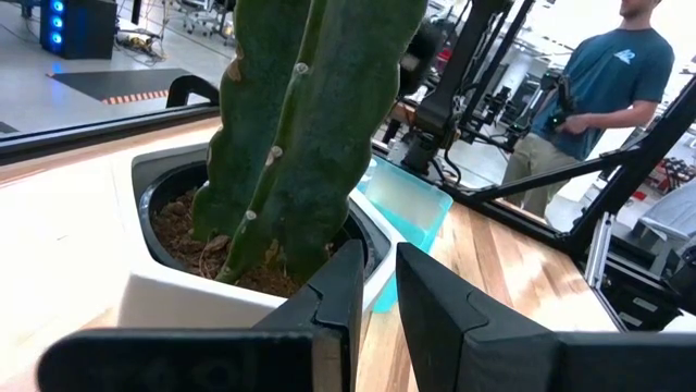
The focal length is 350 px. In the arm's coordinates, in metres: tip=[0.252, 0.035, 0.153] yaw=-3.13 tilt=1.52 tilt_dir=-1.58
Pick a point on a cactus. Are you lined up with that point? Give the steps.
Cactus: pixel (339, 88)
Going straight down, the gripper lands: below the image
Gap right in the image ~ -0.030 m
Gap up in the image ~ 0.047 m
Image right, in the arm's axes = (cos(yaw), sin(yaw)) = (cos(-3.13), sin(-3.13)) = (-1.000, -0.012)
Image up, in the arm's axes = (-sin(yaw), cos(yaw)) = (0.012, -1.000)
Move = gap right * image right + gap up * image up = -0.030 * (-1.000, -0.012) + 0.047 * (0.012, -1.000) = (0.031, -0.047) m
Target = tip + move = (0.252, 0.035) + (0.031, -0.047) = (0.283, -0.012) m
Length of the move = sqrt(0.031**2 + (-0.047)**2) = 0.056 m
Lined up (within 0.02 m)? 0.056 >= 0.02, so no
